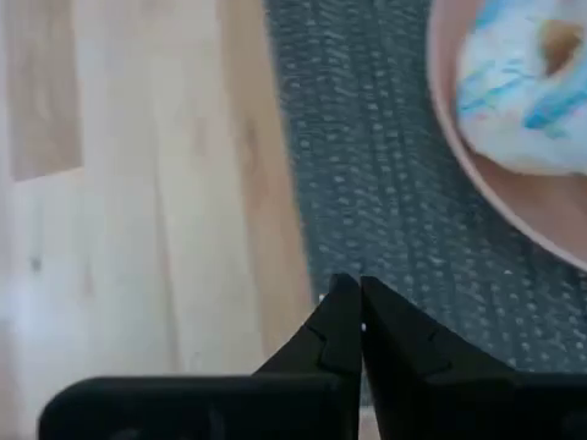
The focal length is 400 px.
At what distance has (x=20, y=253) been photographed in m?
0.229

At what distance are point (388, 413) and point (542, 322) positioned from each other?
122 millimetres

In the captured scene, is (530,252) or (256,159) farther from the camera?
(256,159)

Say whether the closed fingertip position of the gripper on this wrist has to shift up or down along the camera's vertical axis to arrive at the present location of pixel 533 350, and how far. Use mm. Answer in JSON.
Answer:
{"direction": "down", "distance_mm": 36}

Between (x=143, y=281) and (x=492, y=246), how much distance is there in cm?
17.0

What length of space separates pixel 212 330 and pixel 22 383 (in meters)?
0.110

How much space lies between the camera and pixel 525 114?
12.8 cm

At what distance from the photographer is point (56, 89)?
0.239m

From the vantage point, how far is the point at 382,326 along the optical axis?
76 millimetres

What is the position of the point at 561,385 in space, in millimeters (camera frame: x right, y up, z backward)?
(24, -15, -33)

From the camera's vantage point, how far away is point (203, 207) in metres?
0.206

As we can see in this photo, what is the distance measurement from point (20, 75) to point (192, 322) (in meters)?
0.184

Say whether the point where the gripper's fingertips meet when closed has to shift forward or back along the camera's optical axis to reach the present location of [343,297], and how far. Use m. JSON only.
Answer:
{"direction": "back", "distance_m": 0.019}

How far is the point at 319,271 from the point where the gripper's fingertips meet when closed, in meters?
0.079

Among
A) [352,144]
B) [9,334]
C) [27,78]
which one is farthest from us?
[27,78]

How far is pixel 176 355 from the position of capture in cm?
19.8

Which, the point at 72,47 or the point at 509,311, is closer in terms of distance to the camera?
the point at 509,311

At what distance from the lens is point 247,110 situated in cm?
20.8

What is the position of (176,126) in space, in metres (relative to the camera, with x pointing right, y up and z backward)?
(-0.062, 0.050, -0.216)

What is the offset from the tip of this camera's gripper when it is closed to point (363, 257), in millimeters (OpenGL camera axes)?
(15, 2, -75)

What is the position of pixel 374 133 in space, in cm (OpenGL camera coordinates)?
(3.9, 4.1, -18.9)

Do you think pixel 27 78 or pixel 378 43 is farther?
pixel 27 78

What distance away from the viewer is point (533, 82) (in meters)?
0.130

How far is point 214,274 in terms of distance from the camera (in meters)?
0.200

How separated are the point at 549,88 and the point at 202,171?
157mm

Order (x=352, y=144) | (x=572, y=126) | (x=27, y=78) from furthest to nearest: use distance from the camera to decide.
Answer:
(x=27, y=78) → (x=352, y=144) → (x=572, y=126)

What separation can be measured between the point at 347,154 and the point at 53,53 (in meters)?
0.188
